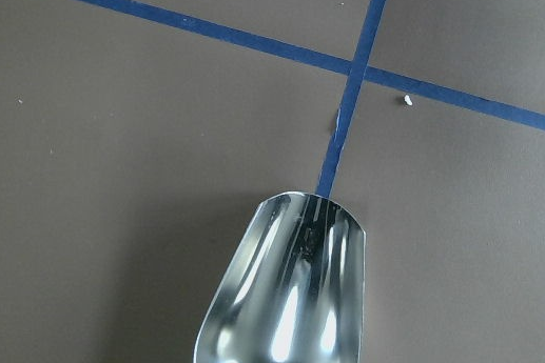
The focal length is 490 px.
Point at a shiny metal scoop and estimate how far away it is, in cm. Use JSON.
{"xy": [278, 342], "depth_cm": 29.7}
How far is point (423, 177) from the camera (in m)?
0.326
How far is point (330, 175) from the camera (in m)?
0.326
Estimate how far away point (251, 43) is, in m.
0.330
